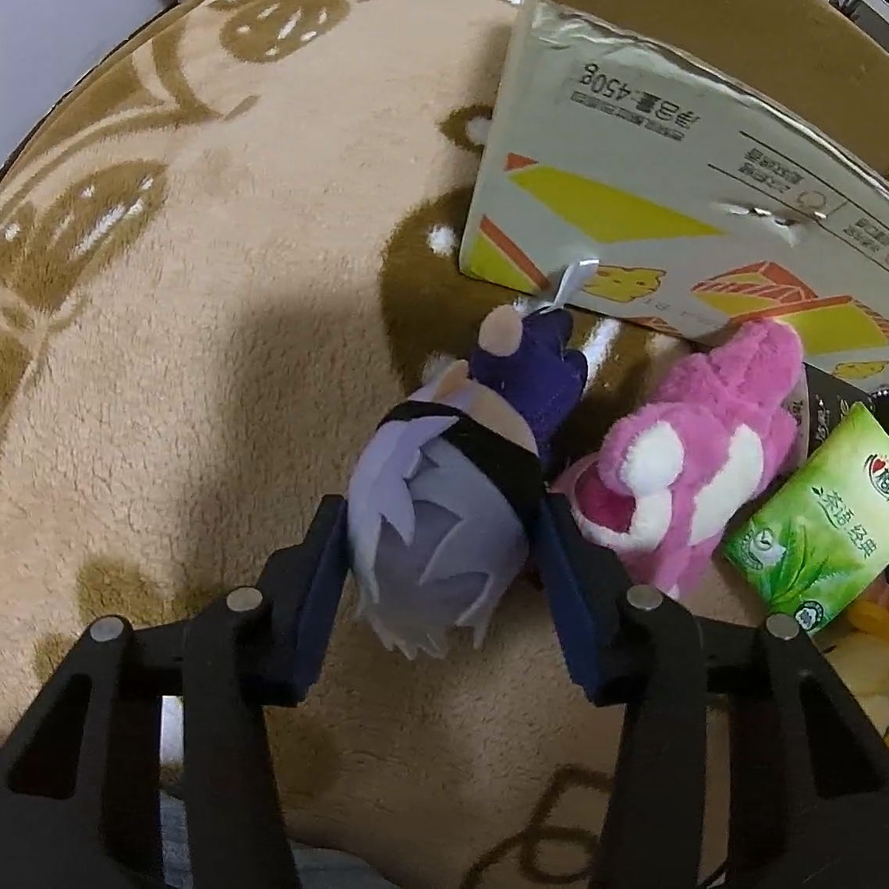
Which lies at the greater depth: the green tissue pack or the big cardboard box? the green tissue pack
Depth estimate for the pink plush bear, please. 114mm
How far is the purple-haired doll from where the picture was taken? 99mm
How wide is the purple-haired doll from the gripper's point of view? 43mm
